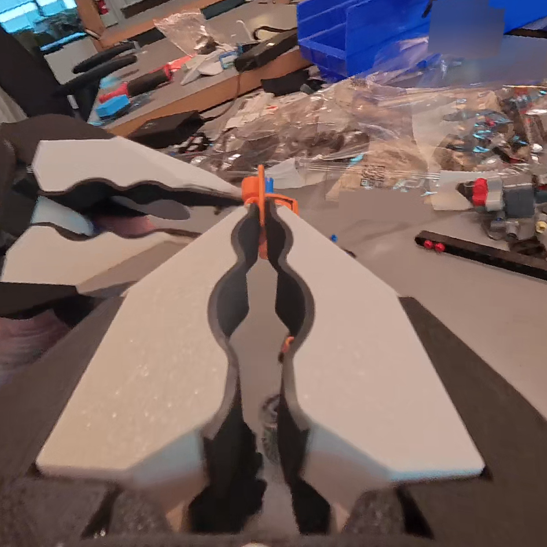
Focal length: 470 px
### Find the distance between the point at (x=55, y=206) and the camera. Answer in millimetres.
213 mm or so.

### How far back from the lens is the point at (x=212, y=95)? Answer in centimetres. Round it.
The camera is 76 cm from the point at (x=212, y=95).

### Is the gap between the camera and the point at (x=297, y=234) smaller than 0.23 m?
yes

